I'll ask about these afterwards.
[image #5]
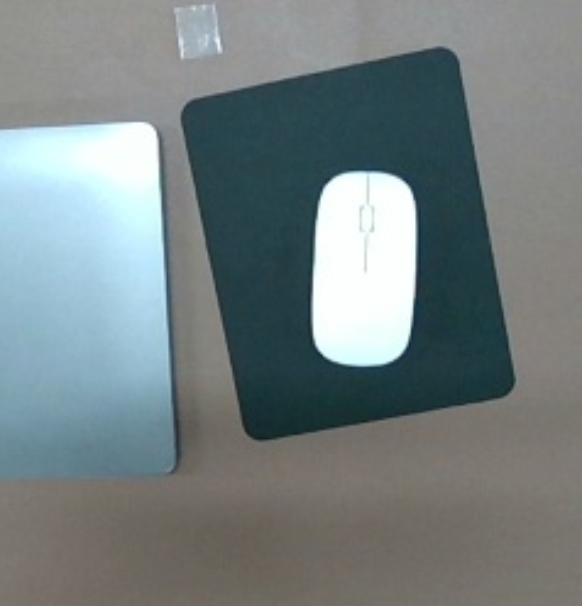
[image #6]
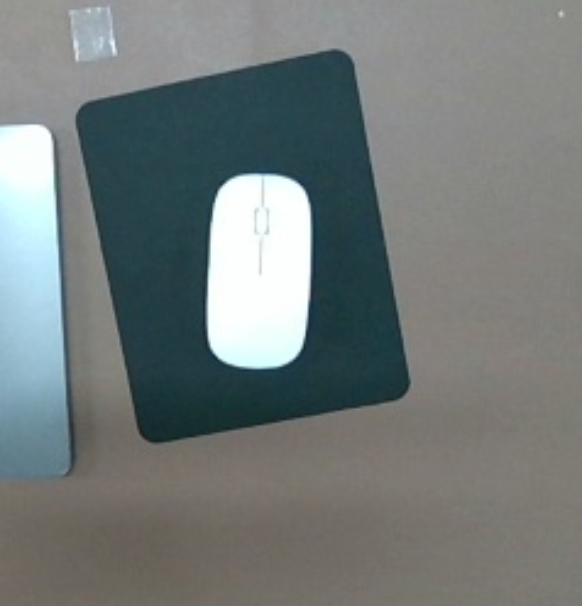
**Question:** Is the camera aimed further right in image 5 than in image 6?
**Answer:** no

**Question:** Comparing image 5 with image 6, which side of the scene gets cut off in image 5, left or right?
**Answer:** right

